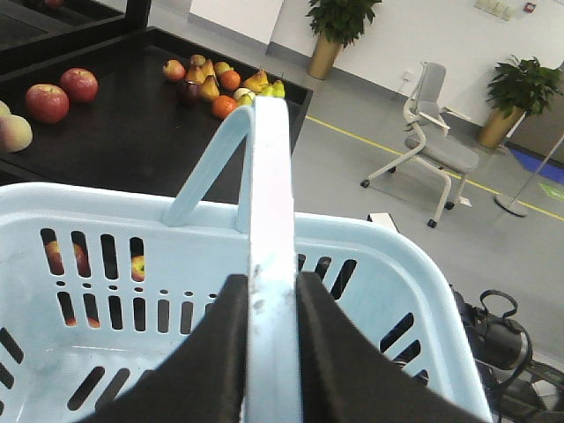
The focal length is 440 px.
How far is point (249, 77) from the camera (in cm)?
178.3
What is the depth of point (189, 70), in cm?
155.2
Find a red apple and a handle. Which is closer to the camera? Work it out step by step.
Red apple: pixel (79, 83), depth ≈ 114.6 cm
Handle: pixel (265, 211), depth ≈ 12.5 cm
Depths: 12.5 < 114.6
Answer: handle
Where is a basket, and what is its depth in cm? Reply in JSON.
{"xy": [85, 330], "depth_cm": 31.4}
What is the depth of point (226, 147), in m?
0.21
